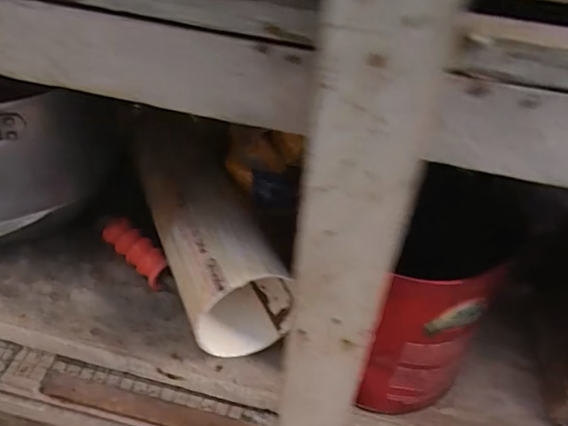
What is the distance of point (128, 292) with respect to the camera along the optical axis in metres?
0.469

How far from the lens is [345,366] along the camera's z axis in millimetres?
280

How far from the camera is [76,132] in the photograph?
16.46 inches

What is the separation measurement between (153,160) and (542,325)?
16.24 inches

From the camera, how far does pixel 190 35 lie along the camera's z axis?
202 millimetres

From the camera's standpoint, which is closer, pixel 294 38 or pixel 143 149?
pixel 294 38

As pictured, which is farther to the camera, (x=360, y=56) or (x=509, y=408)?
(x=509, y=408)

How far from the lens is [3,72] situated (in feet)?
0.772

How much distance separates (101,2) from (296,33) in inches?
3.23

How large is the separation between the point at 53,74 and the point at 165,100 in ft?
0.185

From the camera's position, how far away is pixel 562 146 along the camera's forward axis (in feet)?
0.640

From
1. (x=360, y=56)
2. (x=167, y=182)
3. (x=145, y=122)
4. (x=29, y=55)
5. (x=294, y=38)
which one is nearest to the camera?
(x=360, y=56)

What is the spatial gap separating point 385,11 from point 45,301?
0.423 metres

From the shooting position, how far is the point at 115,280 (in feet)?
1.564

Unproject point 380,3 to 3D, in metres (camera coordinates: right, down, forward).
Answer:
(0.031, -0.068, 0.156)

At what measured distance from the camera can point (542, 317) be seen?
469 mm

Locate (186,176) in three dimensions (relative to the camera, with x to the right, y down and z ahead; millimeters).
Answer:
(-96, -36, 471)

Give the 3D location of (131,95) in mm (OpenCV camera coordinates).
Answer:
(-71, -55, 226)

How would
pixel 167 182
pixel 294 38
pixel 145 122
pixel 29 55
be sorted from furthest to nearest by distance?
pixel 167 182 > pixel 145 122 > pixel 29 55 > pixel 294 38

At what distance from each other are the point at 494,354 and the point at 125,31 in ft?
1.428

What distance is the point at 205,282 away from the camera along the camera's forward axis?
356 mm

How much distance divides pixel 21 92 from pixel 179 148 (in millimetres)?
141

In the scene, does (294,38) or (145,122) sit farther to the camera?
(145,122)
